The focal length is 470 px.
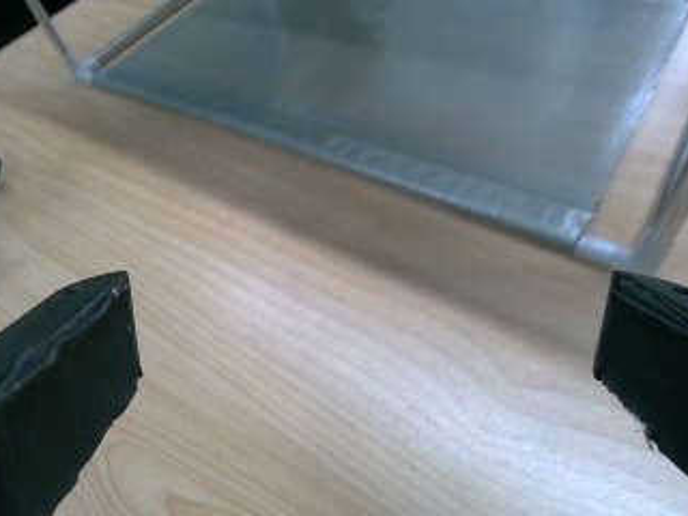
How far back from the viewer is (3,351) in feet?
0.193

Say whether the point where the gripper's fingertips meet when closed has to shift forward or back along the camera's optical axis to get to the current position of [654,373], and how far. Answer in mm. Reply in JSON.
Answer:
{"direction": "back", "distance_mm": 36}

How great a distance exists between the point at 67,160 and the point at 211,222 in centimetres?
16.2

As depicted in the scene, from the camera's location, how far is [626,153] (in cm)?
27.4

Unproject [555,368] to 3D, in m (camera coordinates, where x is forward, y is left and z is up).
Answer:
(0.211, -0.094, -0.049)

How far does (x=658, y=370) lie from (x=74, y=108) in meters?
0.469

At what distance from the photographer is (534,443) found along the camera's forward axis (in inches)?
7.67

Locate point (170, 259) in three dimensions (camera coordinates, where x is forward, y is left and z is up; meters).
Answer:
(0.286, 0.107, -0.001)

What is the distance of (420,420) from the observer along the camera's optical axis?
0.207 m

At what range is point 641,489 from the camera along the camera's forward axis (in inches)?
7.12

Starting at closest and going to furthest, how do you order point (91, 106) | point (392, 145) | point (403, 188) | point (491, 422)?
1. point (491, 422)
2. point (403, 188)
3. point (392, 145)
4. point (91, 106)

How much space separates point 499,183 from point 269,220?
0.139 m

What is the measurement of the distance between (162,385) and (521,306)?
0.605ft

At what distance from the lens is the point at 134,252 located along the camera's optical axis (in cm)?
29.4

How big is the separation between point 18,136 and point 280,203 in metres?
0.277

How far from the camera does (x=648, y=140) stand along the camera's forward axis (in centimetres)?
27.7

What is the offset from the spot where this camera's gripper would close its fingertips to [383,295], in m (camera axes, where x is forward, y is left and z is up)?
(0.134, -0.017, -0.013)

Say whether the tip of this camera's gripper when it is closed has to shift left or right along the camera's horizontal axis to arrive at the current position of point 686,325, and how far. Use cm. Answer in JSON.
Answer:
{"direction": "right", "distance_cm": 4.6}

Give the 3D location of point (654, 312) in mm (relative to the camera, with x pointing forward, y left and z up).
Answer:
(75, -49, -9)

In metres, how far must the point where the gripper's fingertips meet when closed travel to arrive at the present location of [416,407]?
0.119

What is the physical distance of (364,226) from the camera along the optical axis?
0.903 ft

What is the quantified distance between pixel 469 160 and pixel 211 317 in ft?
0.589

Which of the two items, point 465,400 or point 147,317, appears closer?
point 465,400

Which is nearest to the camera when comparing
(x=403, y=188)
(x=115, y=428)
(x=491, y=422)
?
(x=491, y=422)

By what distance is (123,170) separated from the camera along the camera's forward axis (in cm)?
34.5

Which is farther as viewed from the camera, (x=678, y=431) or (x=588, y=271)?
(x=588, y=271)

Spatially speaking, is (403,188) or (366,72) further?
(366,72)
